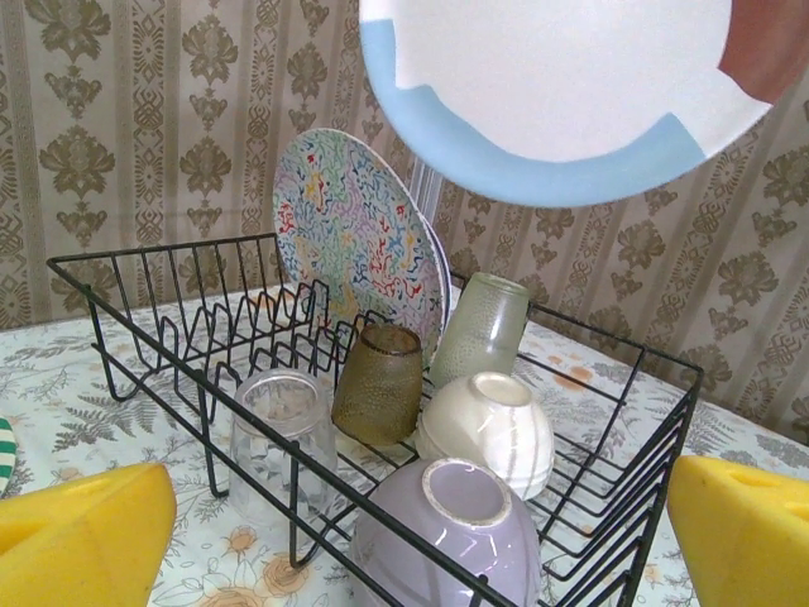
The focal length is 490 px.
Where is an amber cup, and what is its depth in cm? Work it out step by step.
Pixel: (377, 397)
Edge pixels: (369, 444), (391, 325)
Span in pixels = √((391 − 369)² + (444 − 325)²) = 121 px
Physical span ≈ 9.6 cm
Distance = focal length × physical span ÷ span in pixels = 490 × 9.6 ÷ 121 = 38.9 cm
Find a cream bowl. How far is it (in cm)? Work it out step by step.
Pixel: (484, 417)
Edge pixels: (430, 402), (554, 453)
Span in pixels = √((554 − 430)² + (453 − 402)²) = 134 px
Physical span ≈ 10.1 cm
Distance = focal length × physical span ÷ span in pixels = 490 × 10.1 ÷ 134 = 36.9 cm
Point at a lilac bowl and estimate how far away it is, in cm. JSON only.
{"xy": [453, 500], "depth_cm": 26.7}
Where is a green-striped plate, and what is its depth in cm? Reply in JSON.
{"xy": [6, 436], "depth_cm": 34.7}
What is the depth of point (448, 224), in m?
0.934
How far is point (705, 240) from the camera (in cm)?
66.4
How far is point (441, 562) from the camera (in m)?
0.196
